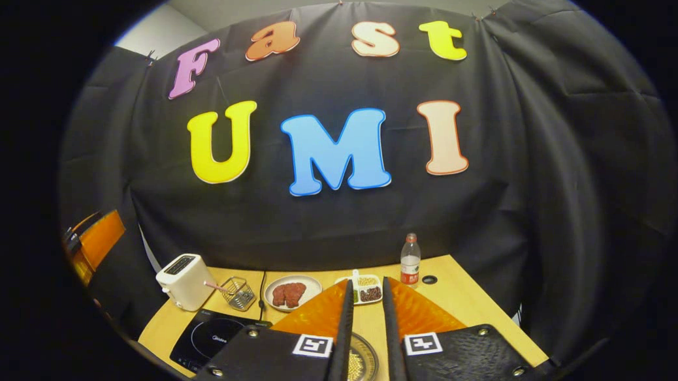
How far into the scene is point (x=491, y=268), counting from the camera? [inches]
It's roughly 25 inches from the lens.
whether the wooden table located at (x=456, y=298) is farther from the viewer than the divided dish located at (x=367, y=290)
no
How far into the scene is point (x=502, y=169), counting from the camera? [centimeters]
About 60 centimeters.
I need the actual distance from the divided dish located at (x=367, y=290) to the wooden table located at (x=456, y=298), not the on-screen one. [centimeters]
29 centimeters or so.
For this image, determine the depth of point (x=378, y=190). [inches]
Looks like 27 inches.
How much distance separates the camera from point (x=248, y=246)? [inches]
30 inches, roughly.
